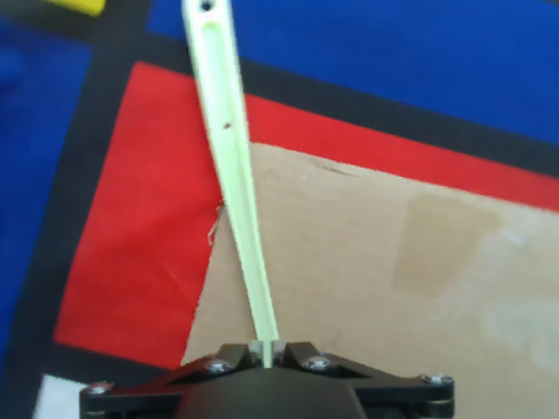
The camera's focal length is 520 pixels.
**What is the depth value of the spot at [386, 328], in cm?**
30.9 cm.

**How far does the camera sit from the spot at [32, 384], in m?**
0.310 m.

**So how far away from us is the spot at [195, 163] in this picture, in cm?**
31.4 cm.

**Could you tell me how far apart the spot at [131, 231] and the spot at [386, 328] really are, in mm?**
161 mm.

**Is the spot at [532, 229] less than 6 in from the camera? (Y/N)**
N.

